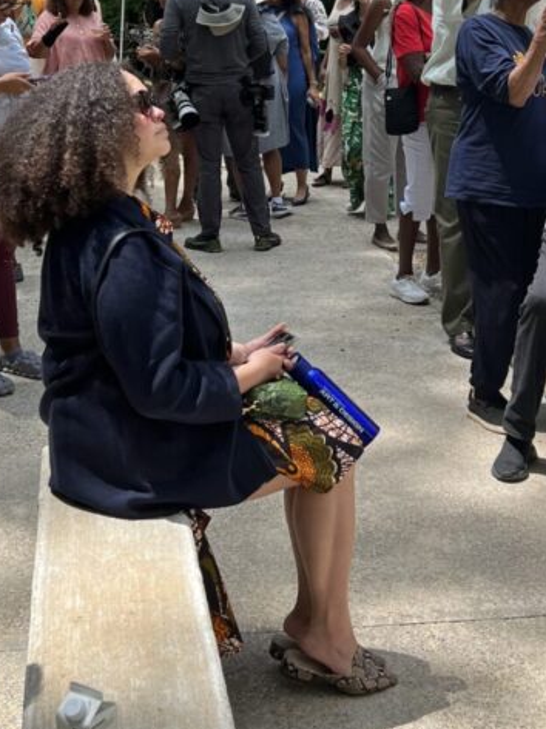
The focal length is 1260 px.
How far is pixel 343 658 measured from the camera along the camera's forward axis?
312cm

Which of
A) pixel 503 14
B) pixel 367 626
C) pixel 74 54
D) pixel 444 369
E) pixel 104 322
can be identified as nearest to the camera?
pixel 104 322

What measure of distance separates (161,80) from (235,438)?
542 centimetres

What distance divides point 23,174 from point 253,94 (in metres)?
5.54

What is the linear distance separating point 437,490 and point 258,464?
177cm

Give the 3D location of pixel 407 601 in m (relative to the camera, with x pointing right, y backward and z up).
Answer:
(0.38, -3.62, -0.66)

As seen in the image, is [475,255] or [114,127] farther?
[475,255]

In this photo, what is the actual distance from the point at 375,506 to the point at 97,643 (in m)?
1.94

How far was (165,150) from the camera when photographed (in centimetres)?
269

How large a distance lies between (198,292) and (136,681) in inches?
30.4

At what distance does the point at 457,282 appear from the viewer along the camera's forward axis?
5768 millimetres

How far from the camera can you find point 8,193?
2518mm

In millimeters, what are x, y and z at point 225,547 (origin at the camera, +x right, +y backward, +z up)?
(-144, -4019, -563)

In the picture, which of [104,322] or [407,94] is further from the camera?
[407,94]

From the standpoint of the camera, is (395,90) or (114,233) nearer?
(114,233)

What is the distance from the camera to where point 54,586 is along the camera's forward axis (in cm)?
262

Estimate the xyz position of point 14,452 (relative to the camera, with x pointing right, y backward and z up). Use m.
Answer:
(-0.95, -4.75, -0.32)

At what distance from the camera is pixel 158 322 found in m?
2.42

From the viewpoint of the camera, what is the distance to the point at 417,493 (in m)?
4.34

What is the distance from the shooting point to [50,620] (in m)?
2.51

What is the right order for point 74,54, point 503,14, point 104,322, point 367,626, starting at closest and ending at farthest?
point 104,322
point 367,626
point 503,14
point 74,54

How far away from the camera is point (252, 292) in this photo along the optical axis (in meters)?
6.97

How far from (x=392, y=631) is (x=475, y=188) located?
184cm
